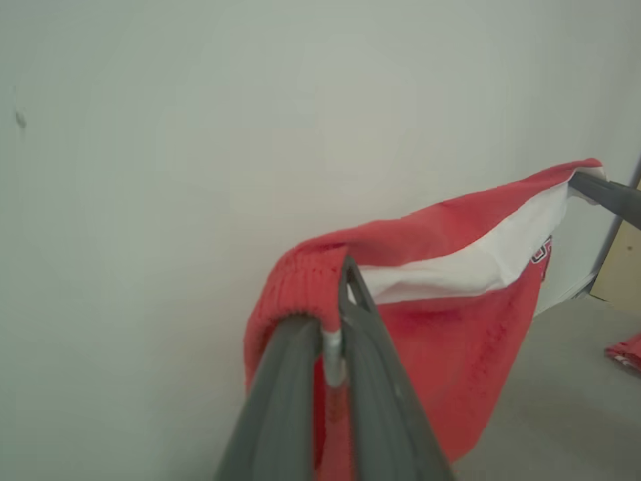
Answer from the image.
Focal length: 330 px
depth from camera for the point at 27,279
Roughly 19.1 cm.

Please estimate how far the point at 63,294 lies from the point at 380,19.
Around 33.8 cm, point to point.

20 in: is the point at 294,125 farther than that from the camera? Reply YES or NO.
NO.

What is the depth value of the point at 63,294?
About 20.5 cm.

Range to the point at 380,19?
It's roughly 29.6 cm from the lens.

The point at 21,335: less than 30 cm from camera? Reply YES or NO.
YES.

